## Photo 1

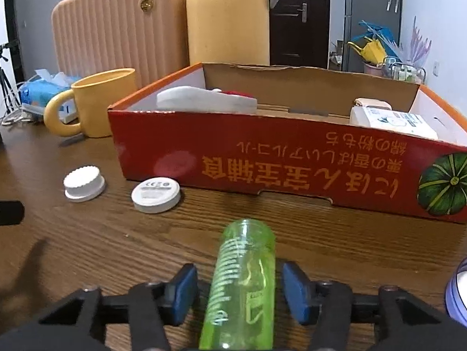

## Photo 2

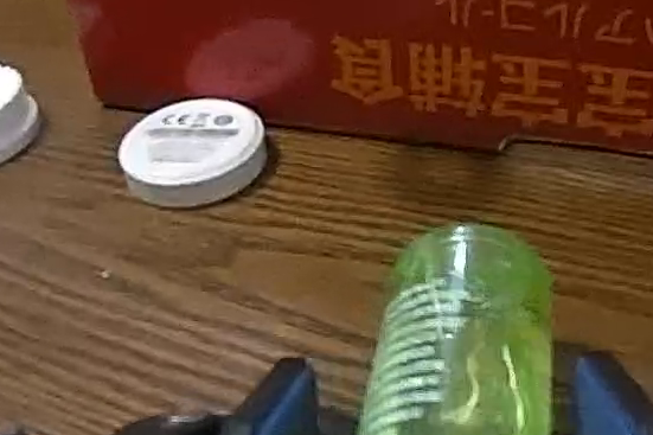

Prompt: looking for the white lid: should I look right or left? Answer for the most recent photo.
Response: Left

